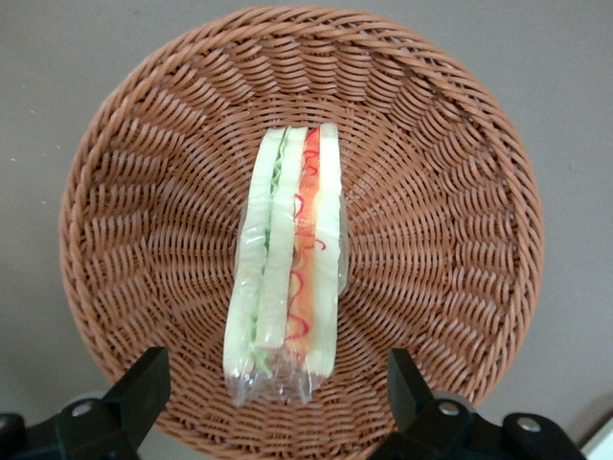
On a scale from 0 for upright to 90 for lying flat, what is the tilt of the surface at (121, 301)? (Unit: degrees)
Around 31°.

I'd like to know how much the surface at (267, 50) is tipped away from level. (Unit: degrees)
Around 63°.

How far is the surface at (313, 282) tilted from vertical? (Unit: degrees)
Around 50°.

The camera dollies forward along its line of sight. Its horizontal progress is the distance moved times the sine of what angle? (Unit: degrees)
Around 10°.

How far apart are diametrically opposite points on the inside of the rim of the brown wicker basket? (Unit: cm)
Around 26.7 centimeters.

